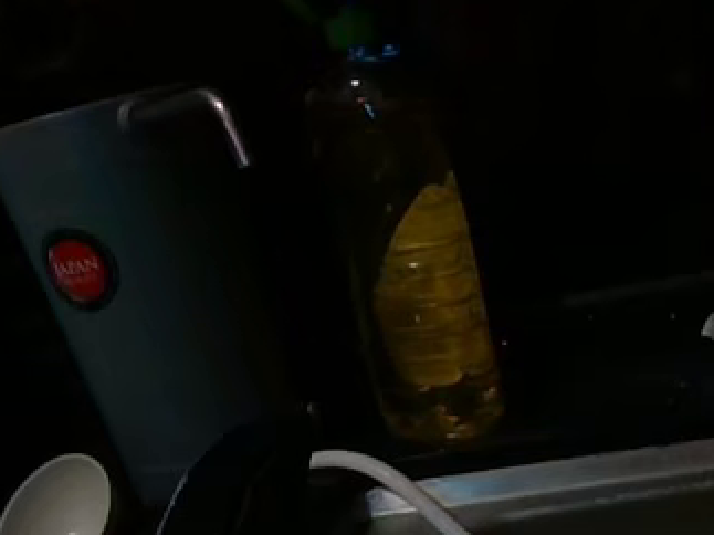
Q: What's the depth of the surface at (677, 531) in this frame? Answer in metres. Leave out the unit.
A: 0.493
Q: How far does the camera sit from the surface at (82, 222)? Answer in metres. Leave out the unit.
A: 0.500
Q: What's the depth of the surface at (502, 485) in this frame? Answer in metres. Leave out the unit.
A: 0.528
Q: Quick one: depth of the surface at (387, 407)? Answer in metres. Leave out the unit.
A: 0.583
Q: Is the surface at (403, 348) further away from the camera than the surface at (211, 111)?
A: yes
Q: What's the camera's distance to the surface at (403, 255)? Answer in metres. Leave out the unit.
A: 0.540
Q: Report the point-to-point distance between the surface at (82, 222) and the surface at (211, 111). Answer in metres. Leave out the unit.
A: 0.127
